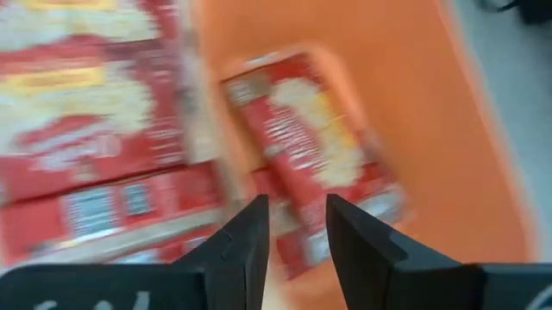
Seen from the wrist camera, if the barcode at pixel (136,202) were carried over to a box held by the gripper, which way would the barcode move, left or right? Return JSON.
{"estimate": "right"}

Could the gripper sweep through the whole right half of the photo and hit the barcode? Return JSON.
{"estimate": "no"}

